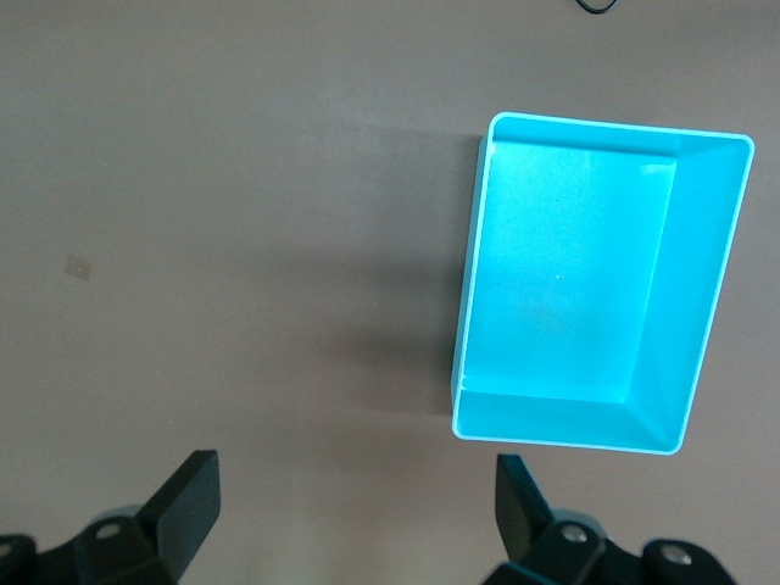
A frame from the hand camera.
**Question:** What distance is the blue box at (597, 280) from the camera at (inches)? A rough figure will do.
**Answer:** Somewhere near 22 in.

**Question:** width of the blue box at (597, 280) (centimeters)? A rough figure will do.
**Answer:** Somewhere near 24 cm.

